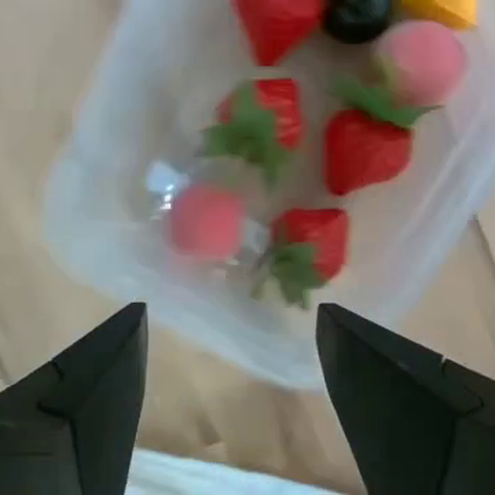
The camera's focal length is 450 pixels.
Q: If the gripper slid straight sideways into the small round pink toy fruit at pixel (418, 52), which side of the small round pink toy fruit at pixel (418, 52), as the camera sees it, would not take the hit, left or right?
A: right
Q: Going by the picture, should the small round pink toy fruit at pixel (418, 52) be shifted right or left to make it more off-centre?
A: right
